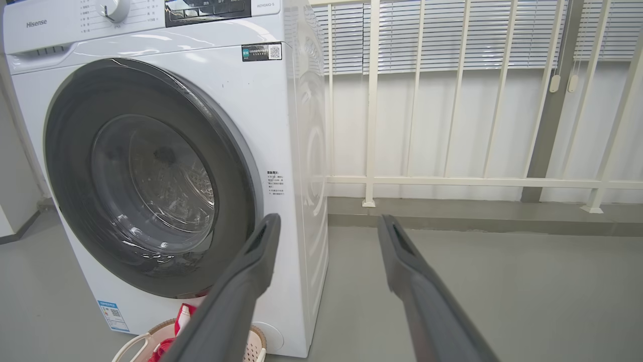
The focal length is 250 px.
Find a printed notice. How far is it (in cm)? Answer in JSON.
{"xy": [275, 179], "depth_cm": 50.0}
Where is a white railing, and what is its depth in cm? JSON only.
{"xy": [525, 182], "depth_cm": 137.8}
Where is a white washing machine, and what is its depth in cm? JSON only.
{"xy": [171, 86], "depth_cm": 42.6}
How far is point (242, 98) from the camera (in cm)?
45.7
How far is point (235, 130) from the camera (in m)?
0.469
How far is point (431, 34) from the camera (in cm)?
124.0
